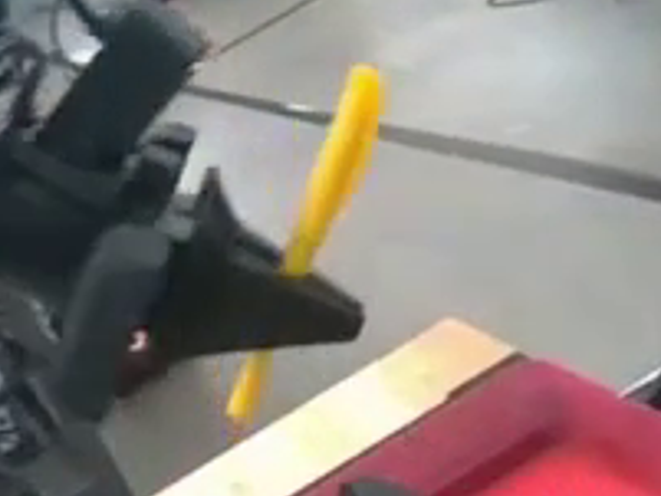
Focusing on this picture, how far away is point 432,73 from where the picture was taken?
420.9 centimetres

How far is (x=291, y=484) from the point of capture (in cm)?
80.5

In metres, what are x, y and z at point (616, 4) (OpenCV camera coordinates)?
(0.930, -0.819, 4.110)

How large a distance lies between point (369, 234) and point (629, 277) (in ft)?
2.812

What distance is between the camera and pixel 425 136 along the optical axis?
3.749 m

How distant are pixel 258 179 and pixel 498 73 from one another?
0.888 meters

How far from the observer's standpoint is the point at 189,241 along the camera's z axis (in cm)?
37.2

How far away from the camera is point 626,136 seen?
321.2cm

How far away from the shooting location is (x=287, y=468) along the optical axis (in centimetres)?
82.5

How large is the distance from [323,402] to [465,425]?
0.636ft

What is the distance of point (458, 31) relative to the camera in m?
4.484

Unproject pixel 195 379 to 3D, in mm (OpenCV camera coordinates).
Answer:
(-351, 340, 2749)

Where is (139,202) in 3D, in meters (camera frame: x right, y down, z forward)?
(-0.069, -0.017, 0.381)

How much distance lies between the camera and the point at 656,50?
3654 mm

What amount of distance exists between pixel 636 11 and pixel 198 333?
385.4 centimetres

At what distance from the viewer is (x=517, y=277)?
8.997ft
